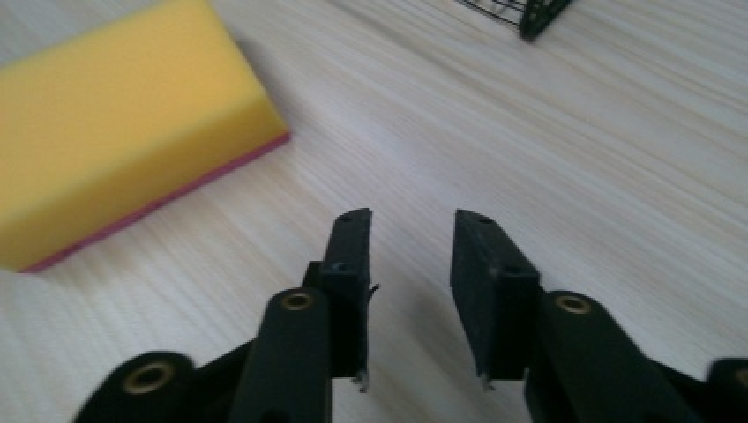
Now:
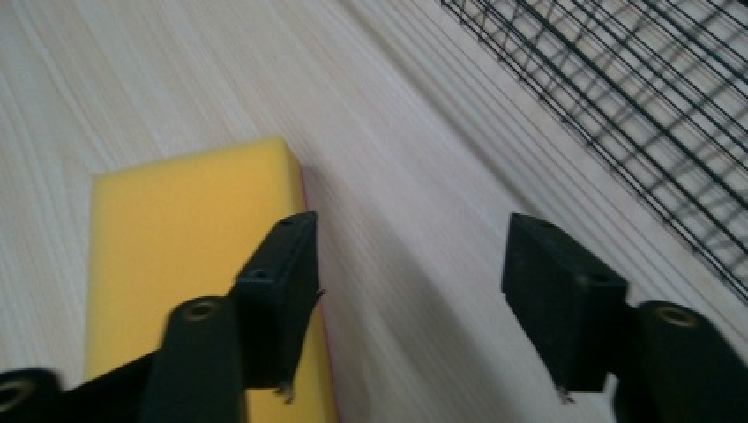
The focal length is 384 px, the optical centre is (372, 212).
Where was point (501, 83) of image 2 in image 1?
out of view
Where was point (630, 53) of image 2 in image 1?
out of view
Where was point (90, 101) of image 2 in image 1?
out of view
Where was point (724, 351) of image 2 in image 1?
on the gripper
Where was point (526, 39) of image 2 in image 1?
out of view
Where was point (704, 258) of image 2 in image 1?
out of view
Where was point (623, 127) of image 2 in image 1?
out of view
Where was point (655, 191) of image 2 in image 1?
out of view
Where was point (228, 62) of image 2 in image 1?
out of view
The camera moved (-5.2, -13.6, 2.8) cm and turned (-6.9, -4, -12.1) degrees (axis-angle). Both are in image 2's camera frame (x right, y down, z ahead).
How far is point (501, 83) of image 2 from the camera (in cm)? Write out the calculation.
Match in image 1: out of view, so can't triangulate
Depth by eye ~ 16.6 cm
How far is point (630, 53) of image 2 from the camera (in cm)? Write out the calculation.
Match in image 1: out of view, so can't triangulate
Depth by eye ~ 16.5 cm
